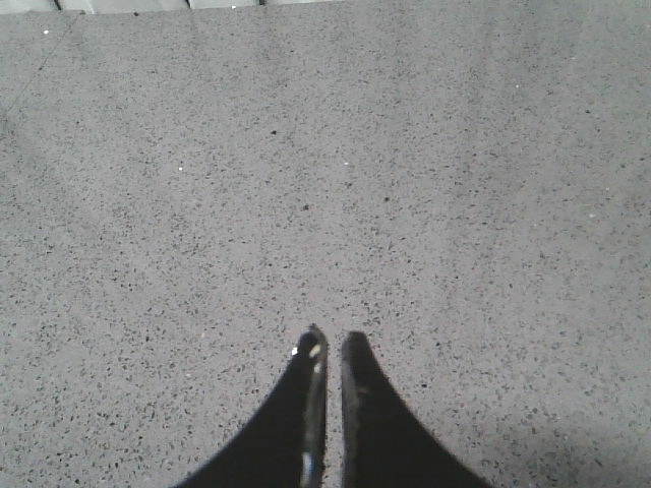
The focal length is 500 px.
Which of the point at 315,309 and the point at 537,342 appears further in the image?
the point at 315,309

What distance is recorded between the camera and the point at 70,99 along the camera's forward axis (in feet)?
1.600

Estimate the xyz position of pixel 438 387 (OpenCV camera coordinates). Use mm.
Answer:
(61, 85, 276)

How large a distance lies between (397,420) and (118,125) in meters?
0.444

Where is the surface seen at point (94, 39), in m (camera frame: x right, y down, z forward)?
(-0.259, -0.214, 0.553)

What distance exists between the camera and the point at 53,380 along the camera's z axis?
1.001 ft

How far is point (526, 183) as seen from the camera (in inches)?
14.10

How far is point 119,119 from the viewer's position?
45.9cm

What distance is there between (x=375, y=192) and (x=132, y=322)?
0.190 meters

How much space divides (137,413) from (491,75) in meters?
0.379

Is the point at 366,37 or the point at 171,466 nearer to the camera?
the point at 171,466

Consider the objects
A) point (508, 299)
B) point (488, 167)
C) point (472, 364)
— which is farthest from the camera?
point (488, 167)

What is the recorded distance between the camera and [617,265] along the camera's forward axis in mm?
310

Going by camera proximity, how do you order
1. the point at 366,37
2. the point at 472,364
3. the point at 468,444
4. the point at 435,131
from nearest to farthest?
1. the point at 468,444
2. the point at 472,364
3. the point at 435,131
4. the point at 366,37

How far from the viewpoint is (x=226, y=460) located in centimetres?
6.7

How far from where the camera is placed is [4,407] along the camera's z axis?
298mm

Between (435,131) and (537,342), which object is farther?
(435,131)

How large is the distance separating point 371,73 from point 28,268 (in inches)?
12.71

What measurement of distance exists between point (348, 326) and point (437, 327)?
2.11 inches

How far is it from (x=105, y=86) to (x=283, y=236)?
0.276 m

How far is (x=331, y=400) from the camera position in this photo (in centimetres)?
9.3

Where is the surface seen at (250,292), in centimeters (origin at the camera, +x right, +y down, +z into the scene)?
(-5.2, 3.9, 32.8)

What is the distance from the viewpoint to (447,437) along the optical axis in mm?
260
